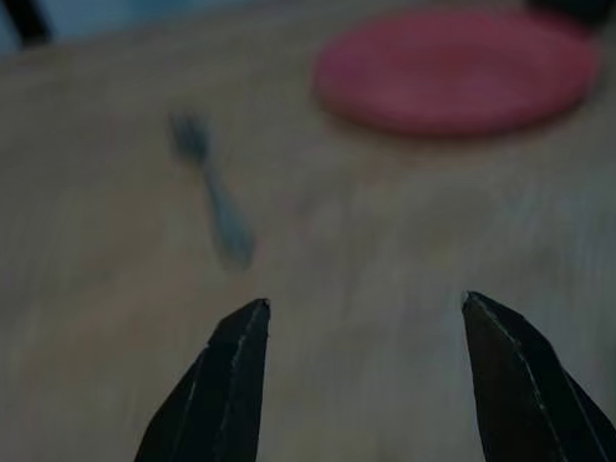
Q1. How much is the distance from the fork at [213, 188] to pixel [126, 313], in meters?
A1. I'd say 0.098m.

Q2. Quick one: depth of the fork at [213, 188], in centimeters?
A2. 30.2cm or so.

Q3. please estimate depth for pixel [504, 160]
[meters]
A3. I'd say 0.308m.

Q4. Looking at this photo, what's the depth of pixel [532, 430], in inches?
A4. Its depth is about 2.8in.

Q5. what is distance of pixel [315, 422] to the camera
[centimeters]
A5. Roughly 18.2cm.

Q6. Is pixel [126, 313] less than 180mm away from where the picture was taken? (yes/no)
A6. No

